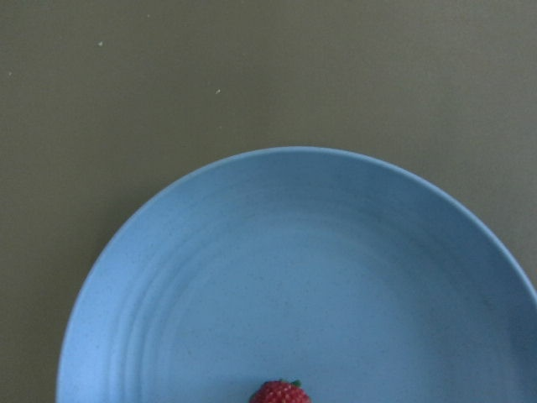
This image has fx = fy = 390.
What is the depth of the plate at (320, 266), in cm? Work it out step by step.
Actual size ≈ 11.4 cm
Opposite edges: (297, 147), (297, 378)
Size in the image = 378 - 147 = 231 px
Distance = focal length · actual size / size in the image = 390 · 11.4 / 231 = 19.2 cm
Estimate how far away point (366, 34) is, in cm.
21.8
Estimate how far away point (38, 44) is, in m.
0.254
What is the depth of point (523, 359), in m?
0.165
